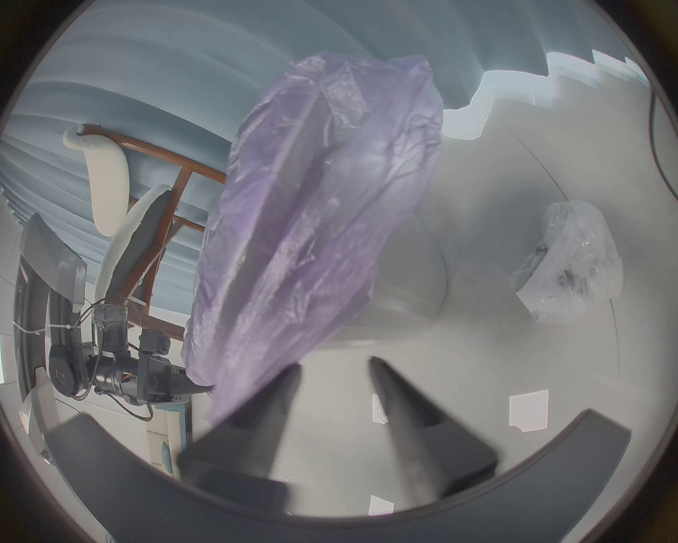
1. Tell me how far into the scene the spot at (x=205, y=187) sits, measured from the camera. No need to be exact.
0.48 metres
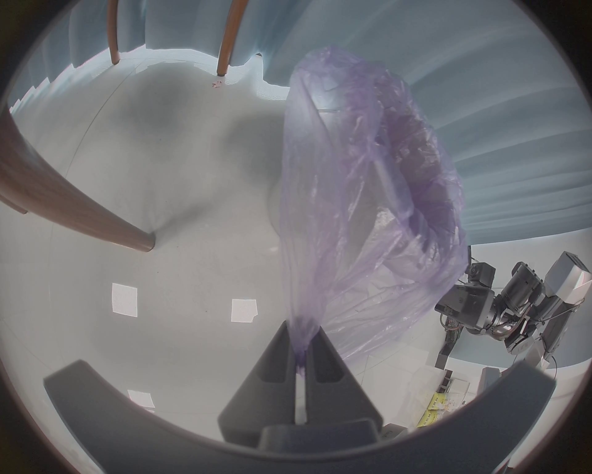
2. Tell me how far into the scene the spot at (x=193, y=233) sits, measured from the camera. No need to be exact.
0.24 metres
